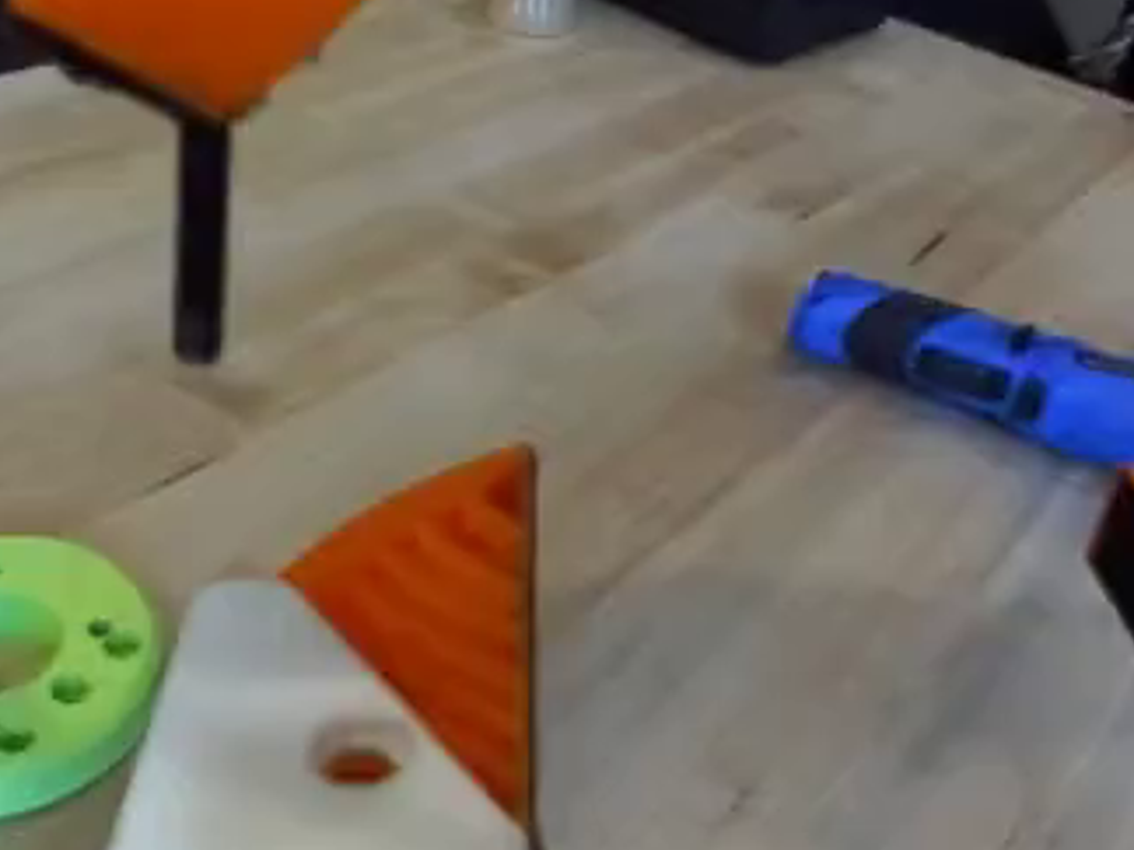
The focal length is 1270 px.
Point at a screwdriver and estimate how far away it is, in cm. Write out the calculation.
Pixel: (1107, 411)
Endpoints: (1071, 457), (1103, 353)
Span in the image = √((1103 - 1071)² + (457 - 353)²) = 109 px
True span ≈ 4.3 cm
Distance = focal length · true span / span in the image = 1270 · 4.3 / 109 = 50.1 cm
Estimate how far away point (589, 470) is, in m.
0.477
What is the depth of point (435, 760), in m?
0.103
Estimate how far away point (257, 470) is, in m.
0.451
